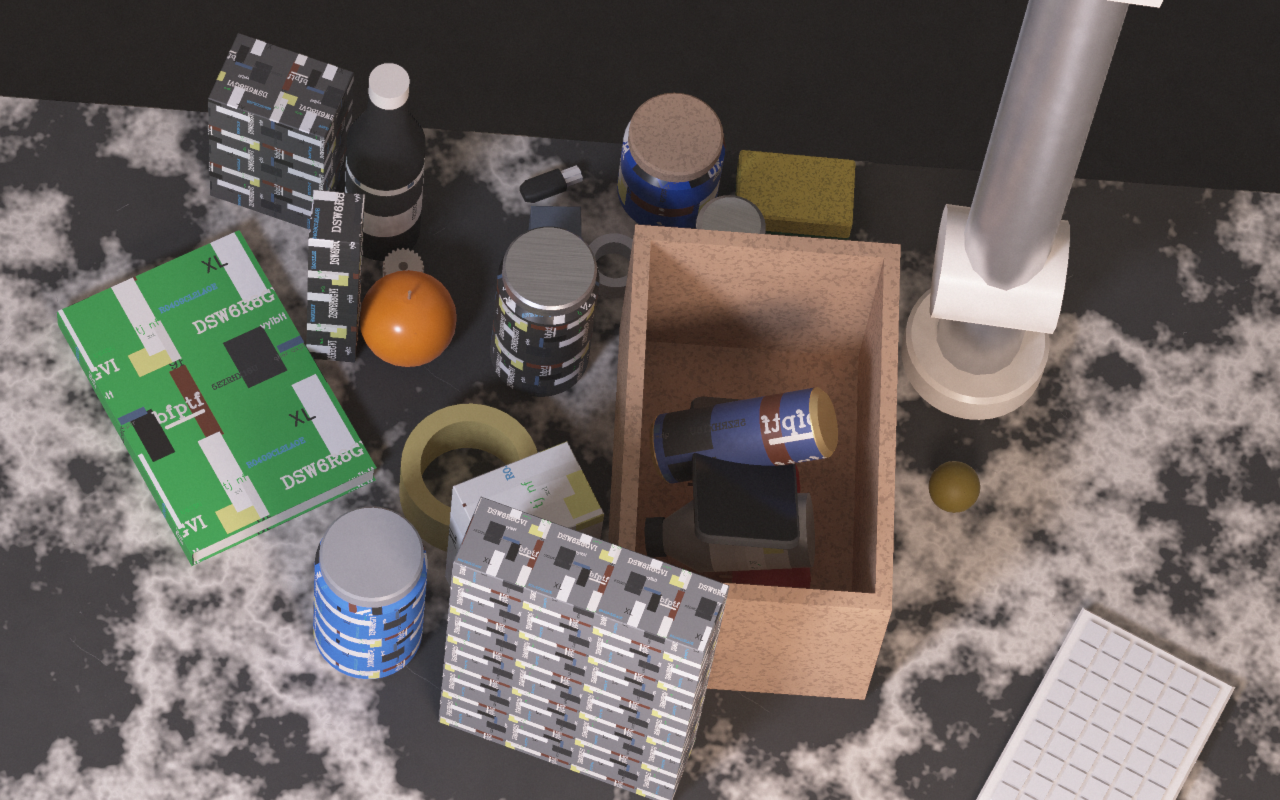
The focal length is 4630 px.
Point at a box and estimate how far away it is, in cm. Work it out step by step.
Position in the image: (334, 275)
Edge pixels: (308, 275), (360, 277)
Apparent size = sqrt((360 - 308)^2 + (277 - 275)^2) = 52 px
Physical size: about 3.9 cm
Depth = focal length * physical size / apparent size = 4630 * 3.9 / 52 = 347.2 cm
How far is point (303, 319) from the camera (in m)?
3.605
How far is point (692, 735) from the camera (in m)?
3.411
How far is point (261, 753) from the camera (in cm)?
344.5
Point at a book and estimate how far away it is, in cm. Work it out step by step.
Position in the image: (216, 397)
Edge pixels: (125, 446), (306, 346)
Apparent size = sqrt((306 - 125)^2 + (446 - 346)^2) = 207 px
Physical size: about 16.1 cm
Depth = focal length * physical size / apparent size = 4630 * 16.1 / 207 = 360.1 cm
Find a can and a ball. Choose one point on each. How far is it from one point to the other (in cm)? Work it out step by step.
Can: pixel (746, 432), depth: about 343.6 cm
Ball: pixel (954, 486), depth: about 354.1 cm
Offset across the image: about 16.7 cm
Depth offset = 354.1 - 343.6 = 10.5 cm
Total distance = sqrt(offset across the image^2 + depth offset^2) = sqrt(16.7^2 + 10.5^2) = 19.7 cm
